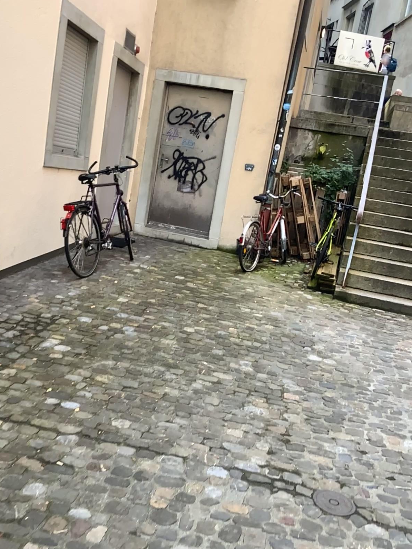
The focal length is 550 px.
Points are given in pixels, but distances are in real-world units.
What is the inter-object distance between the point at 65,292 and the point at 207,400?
214 centimetres

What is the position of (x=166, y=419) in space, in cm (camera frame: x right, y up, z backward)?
(-22, -79, -302)

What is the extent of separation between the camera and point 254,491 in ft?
8.10

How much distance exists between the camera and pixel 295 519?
2.32 metres

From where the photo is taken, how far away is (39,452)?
256 centimetres

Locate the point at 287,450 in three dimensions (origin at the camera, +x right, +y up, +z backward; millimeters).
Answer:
(425, -910, -2856)

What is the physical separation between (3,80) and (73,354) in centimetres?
228

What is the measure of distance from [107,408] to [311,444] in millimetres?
1127

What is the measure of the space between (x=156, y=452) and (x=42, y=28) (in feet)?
12.6

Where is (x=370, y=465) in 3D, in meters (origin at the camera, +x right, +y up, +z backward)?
(0.84, -0.98, -2.82)

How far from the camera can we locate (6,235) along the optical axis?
490cm

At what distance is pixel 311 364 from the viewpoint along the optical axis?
162 inches

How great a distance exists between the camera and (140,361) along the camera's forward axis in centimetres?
375

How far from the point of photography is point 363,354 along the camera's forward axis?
14.7 feet

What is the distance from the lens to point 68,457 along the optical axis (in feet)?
8.35

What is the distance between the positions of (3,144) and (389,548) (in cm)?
399

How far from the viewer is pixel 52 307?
4.50 metres

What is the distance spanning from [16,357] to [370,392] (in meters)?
2.36
